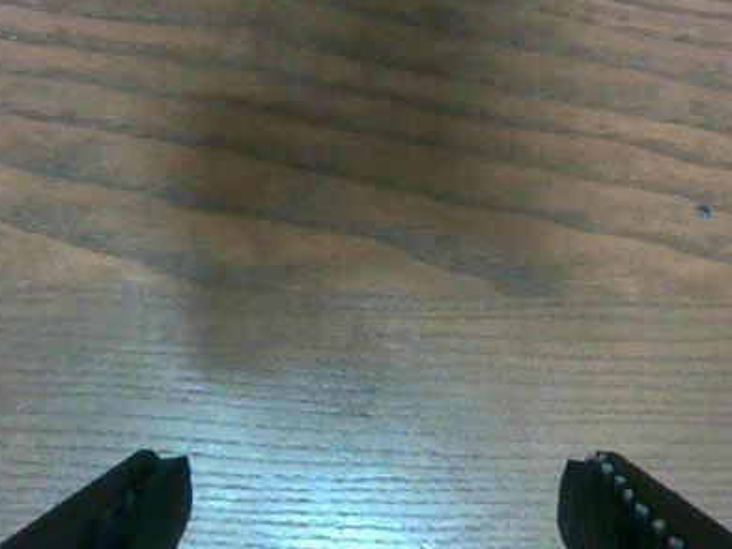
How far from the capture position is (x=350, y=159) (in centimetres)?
16.8

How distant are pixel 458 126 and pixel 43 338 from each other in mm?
126

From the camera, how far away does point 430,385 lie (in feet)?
0.56

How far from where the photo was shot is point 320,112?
0.548ft

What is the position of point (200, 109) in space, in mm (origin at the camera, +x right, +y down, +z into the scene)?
(-44, -44, 164)

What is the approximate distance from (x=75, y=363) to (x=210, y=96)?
0.08 metres

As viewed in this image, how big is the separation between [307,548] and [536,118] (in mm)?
138

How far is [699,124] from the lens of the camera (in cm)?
17.7

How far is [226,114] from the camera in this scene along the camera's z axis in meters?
0.17

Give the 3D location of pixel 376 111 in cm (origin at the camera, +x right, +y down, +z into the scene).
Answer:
(0.3, -4.5, 16.8)

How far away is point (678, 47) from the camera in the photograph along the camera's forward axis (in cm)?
17.6

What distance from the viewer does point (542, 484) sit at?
0.575 ft

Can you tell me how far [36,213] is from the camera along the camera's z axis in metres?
0.16

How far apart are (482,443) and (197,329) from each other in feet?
0.28

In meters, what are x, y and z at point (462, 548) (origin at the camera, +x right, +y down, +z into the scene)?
(0.028, 0.079, 0.174)

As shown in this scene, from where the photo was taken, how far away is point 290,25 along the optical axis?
0.544 ft

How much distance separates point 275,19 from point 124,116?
0.05 m

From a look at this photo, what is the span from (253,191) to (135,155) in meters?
0.03
